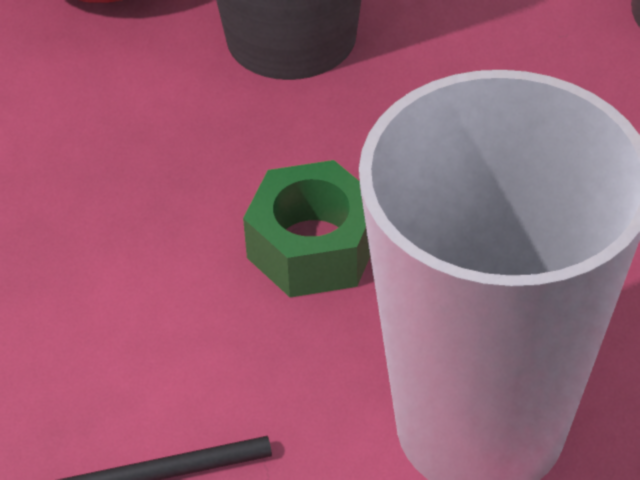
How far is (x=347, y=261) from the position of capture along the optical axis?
1.589ft

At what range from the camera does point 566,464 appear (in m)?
0.45

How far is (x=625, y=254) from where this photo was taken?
0.36m

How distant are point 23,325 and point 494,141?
0.558 feet

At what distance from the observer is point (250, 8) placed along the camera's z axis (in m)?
0.53

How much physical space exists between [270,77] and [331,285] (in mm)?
103

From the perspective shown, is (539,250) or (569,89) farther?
(539,250)

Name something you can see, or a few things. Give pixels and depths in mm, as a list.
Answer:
- cup [498,212]: 429 mm

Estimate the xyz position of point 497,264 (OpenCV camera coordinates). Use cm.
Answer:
(5.1, 0.7, 44.3)

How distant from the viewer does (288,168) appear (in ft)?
1.65

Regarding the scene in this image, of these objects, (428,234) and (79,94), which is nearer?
(428,234)

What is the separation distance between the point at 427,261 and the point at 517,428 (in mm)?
75

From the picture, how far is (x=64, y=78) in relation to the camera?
0.56 meters

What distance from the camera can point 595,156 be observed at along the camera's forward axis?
0.40m

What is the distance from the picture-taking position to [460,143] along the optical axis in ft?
1.35

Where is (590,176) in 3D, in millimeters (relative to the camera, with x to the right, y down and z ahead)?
(71, -17, 403)

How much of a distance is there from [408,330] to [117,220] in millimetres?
160

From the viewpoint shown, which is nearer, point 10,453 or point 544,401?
point 544,401
